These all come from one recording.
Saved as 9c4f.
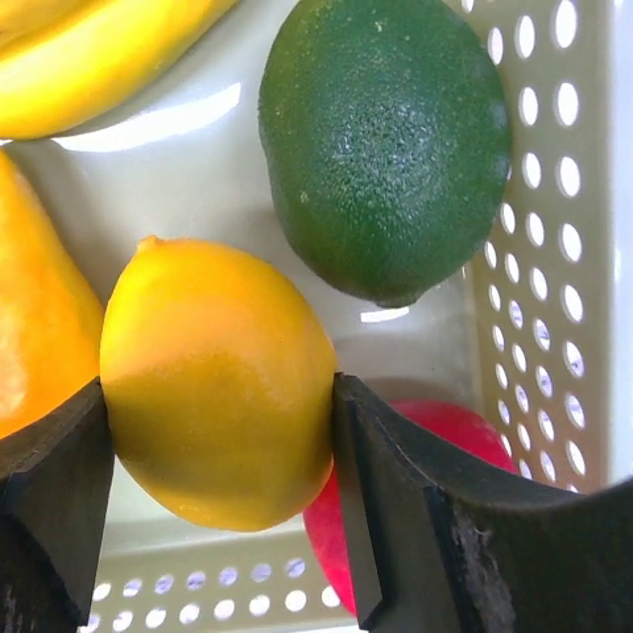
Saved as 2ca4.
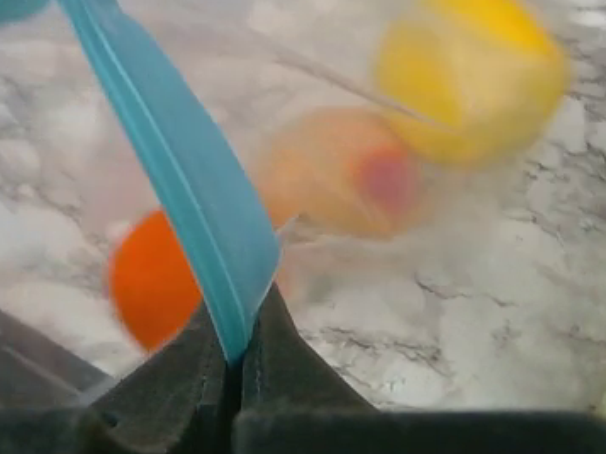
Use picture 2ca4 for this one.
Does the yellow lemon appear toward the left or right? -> Right
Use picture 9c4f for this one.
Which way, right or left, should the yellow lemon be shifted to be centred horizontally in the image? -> Right
